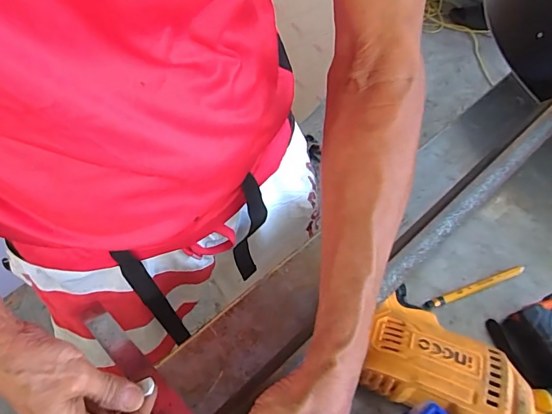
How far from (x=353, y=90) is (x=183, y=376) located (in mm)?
320

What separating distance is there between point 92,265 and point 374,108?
29.6 centimetres

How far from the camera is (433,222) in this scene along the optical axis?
0.465 metres

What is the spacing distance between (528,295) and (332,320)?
0.299m

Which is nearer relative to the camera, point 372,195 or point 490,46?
point 372,195

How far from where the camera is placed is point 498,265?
0.514 m

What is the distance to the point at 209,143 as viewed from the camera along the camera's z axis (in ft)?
1.000

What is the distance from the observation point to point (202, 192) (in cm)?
33.3

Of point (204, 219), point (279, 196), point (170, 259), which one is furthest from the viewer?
point (279, 196)

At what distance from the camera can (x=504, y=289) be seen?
0.511 meters

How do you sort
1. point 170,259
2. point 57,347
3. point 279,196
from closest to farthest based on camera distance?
point 57,347
point 170,259
point 279,196

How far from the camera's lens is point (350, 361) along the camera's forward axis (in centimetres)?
31.3

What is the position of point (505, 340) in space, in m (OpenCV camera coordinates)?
(0.238, 0.140, 0.469)

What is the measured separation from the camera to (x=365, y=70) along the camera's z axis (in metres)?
0.314

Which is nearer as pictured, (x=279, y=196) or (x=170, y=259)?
(x=170, y=259)

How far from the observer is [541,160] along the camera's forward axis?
615mm

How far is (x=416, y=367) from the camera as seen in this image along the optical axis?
388 mm

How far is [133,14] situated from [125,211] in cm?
15.1

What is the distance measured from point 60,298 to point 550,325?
504 millimetres

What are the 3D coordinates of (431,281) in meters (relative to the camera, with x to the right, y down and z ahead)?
(0.174, 0.085, 0.499)

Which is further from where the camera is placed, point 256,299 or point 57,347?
point 256,299

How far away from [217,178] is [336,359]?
0.538 feet

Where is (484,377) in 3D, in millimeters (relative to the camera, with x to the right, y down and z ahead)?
(179, 148, 388)
